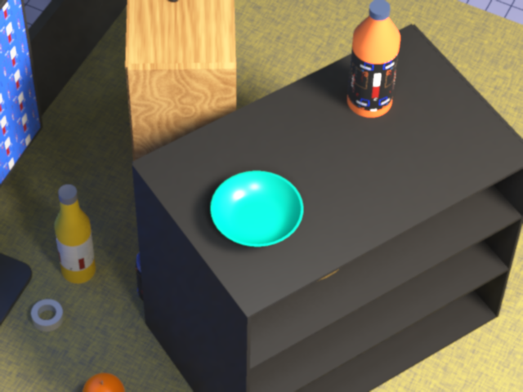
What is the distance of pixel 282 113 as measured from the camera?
2.404m

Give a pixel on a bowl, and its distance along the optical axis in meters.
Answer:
(257, 208), 2.293 meters

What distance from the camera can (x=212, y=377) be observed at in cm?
248.7

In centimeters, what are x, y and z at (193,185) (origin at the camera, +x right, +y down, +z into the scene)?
(-10.0, -1.5, 232.0)

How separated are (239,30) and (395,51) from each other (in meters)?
0.849

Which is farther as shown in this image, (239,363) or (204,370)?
(204,370)

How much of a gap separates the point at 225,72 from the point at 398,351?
1.997 ft

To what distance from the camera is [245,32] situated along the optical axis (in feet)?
10.192

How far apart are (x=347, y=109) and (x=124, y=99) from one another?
711 mm

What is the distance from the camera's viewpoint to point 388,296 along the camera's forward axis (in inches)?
101.00

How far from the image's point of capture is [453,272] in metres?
2.595

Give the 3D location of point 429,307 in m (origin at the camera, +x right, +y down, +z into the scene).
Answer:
(0.272, 0.181, 2.555)

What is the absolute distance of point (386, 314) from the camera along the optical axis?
254.6cm

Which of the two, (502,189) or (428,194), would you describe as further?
(502,189)

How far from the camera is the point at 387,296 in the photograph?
256.6cm

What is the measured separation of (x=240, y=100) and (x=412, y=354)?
0.633 metres

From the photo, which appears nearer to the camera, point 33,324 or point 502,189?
point 502,189

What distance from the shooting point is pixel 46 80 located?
115.47 inches
